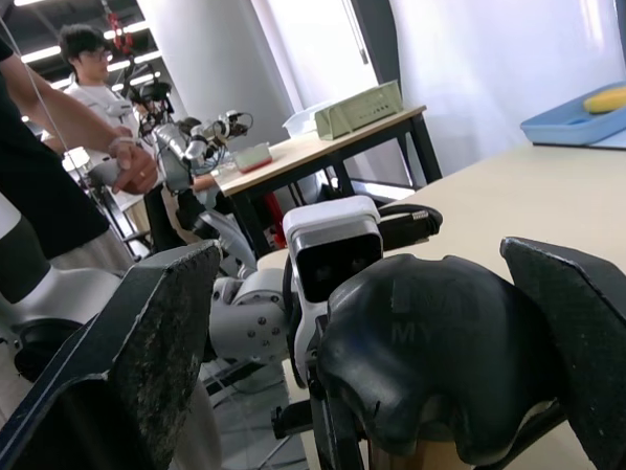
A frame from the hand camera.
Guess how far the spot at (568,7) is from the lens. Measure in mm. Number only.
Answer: 926
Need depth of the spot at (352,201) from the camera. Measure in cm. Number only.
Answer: 21.5
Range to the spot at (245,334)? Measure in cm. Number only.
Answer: 29.5
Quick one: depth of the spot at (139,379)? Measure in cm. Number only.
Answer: 6.4
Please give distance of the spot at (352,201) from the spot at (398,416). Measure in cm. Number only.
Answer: 15.6
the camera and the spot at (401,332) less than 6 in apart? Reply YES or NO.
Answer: YES.
